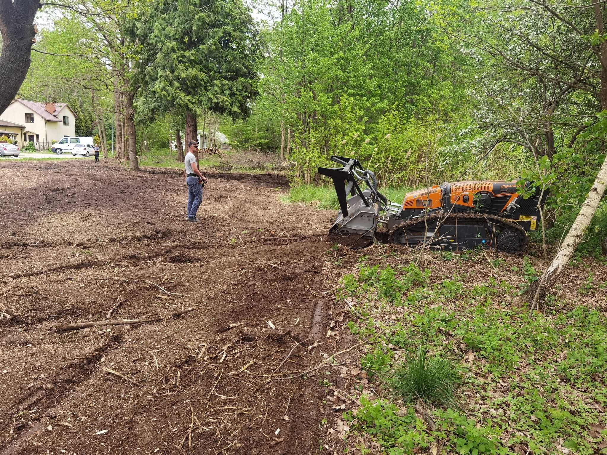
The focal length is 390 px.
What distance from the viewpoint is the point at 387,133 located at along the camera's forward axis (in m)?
13.8

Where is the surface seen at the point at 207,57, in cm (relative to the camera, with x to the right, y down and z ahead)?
(-497, -878, 1995)

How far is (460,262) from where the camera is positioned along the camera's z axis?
636cm

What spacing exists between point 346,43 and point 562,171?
14395 millimetres

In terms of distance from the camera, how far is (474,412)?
295 cm

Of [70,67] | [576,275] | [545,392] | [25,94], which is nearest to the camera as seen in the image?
[545,392]

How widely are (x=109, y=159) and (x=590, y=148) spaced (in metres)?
30.4

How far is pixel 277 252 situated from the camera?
23.5 feet

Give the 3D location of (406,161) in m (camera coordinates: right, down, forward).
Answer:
(3.48, -2.25, 13.14)

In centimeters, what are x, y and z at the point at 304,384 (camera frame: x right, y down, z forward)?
(1, 138, 339)

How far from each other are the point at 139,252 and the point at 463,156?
6.81 m

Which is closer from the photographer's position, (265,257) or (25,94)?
(265,257)

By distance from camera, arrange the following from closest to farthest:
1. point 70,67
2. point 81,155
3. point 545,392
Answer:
point 545,392
point 70,67
point 81,155

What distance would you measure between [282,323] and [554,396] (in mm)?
2647

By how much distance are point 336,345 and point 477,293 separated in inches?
85.5

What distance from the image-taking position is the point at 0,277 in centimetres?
527

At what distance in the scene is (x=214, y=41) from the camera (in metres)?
19.4

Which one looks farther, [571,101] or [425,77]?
[425,77]

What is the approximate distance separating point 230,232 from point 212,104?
13.3 m

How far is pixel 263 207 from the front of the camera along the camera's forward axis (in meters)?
11.9

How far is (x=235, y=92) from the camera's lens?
20391 mm

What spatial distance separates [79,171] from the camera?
1695 cm
